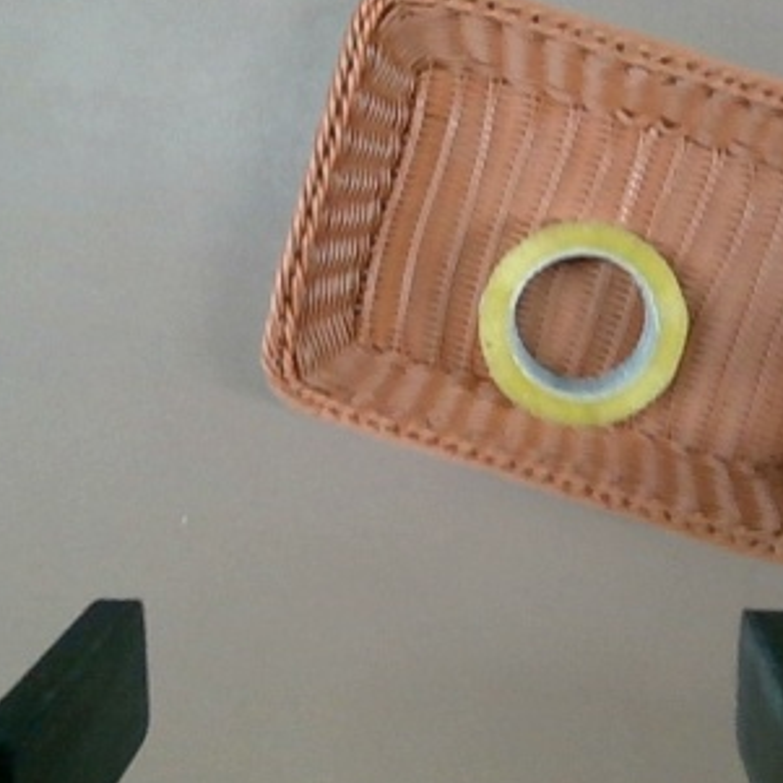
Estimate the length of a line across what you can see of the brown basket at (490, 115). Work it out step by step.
Real size ~ 24.5 cm
Edges: (546, 485), (684, 54)
Size in the image = sqrt((684 - 546)**2 + (485 - 54)**2) = 453 px
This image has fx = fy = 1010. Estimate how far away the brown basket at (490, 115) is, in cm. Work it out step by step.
Distance from the camera = focal length * real size / size in the image = 1010 * 24.5 / 453 = 54.6 cm
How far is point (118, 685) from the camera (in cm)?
14.2
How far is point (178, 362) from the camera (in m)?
0.621
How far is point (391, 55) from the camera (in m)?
0.565
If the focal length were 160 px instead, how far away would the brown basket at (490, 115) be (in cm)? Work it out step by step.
Distance from the camera = focal length * real size / size in the image = 160 * 24.5 / 453 = 8.7 cm
